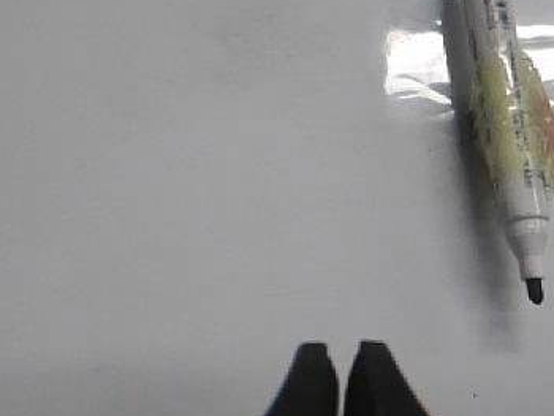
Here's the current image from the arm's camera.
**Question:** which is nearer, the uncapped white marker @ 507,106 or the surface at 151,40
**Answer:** the uncapped white marker @ 507,106

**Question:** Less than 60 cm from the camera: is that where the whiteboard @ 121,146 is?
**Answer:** yes

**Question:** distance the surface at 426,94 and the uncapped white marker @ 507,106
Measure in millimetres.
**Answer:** 37 mm

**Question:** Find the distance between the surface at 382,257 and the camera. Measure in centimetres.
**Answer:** 26 cm

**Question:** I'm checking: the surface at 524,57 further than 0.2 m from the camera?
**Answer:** yes

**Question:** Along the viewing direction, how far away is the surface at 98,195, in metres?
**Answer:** 0.27 m

